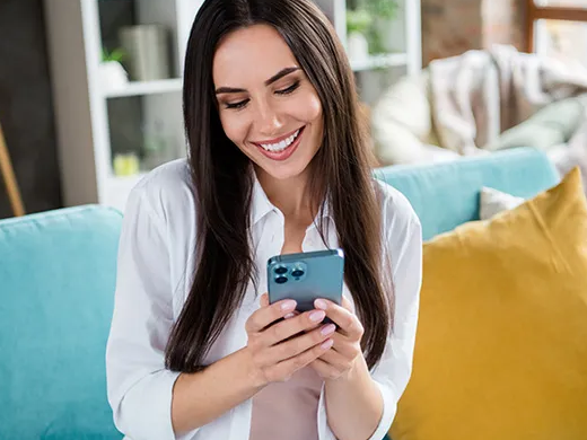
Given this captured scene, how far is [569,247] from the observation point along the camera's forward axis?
162cm

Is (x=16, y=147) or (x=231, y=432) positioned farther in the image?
(x=16, y=147)

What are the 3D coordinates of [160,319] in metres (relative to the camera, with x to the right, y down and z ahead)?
(-0.18, 0.13, 1.24)

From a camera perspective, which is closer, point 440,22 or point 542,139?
point 542,139

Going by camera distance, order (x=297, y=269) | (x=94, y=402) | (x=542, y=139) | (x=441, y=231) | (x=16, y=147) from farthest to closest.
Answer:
1. (x=16, y=147)
2. (x=542, y=139)
3. (x=441, y=231)
4. (x=94, y=402)
5. (x=297, y=269)

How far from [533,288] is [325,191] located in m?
0.47

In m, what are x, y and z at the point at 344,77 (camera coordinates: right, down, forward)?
(0.07, -0.19, 1.25)

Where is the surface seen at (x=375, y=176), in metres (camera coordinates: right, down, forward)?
(0.13, -0.07, 1.43)

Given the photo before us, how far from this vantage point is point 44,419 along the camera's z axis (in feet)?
4.68

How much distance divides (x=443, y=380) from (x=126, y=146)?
2.84 m

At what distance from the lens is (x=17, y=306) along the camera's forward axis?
1.45 metres

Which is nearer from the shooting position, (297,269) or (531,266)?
(297,269)

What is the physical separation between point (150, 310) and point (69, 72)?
268 cm

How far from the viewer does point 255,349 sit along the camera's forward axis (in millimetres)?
1094

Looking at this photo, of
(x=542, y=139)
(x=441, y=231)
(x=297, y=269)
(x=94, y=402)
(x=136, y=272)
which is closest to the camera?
(x=297, y=269)

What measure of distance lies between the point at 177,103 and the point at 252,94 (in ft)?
8.85

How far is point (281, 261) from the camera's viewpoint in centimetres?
101

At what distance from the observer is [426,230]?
1788 millimetres

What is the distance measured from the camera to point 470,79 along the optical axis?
146 inches

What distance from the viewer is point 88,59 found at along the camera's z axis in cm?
347

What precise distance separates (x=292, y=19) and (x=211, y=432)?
0.55 metres

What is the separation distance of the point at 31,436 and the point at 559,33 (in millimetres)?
3647

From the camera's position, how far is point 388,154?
3.30 meters
